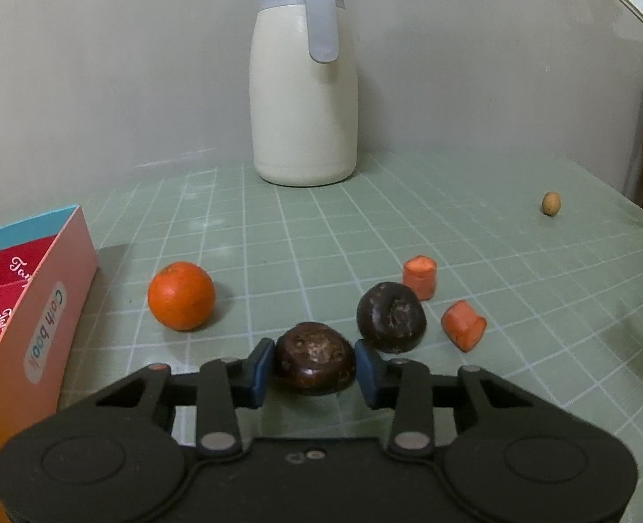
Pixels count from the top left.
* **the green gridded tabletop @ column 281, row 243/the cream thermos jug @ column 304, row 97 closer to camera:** green gridded tabletop
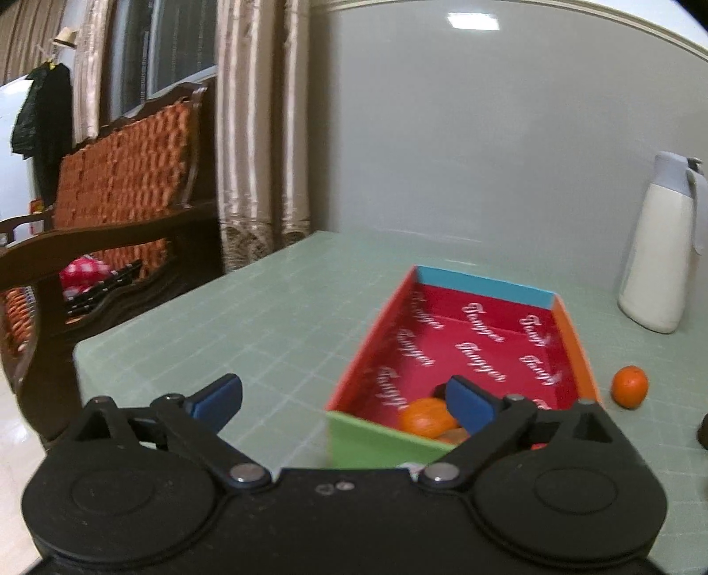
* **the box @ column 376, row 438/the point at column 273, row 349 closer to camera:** box @ column 376, row 438
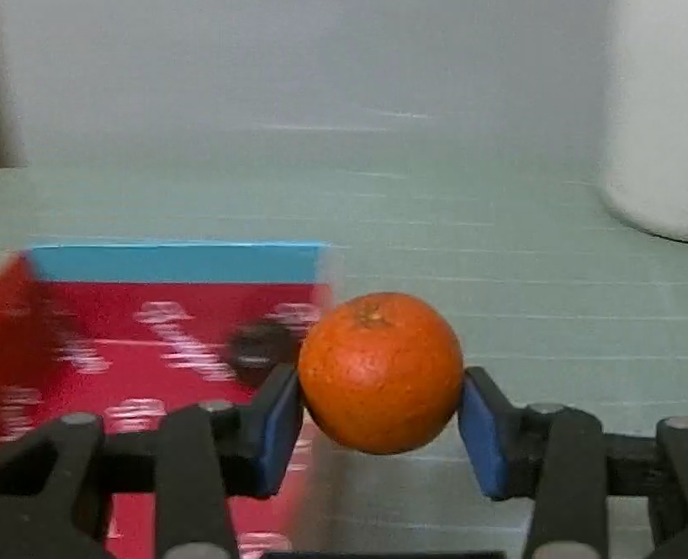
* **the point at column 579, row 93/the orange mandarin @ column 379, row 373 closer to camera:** orange mandarin @ column 379, row 373
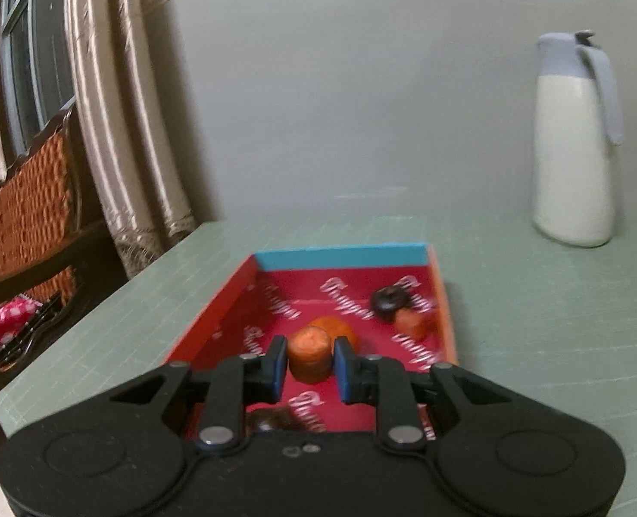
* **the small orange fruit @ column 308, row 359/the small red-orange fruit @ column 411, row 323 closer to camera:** small orange fruit
